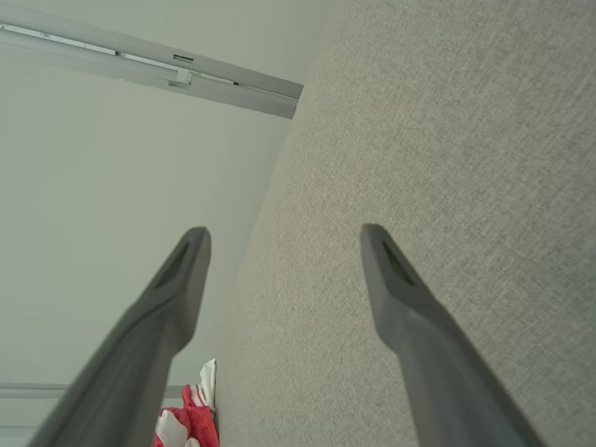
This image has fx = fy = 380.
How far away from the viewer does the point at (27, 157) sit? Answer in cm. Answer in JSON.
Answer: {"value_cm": 70.2}
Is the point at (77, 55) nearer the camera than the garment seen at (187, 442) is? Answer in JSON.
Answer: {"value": false}
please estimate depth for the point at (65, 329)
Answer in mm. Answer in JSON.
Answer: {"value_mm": 1001}
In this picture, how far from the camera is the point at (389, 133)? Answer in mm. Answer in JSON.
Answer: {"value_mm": 231}
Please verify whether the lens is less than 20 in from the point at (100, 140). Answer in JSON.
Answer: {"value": false}
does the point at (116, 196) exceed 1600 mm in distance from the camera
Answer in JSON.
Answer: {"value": false}
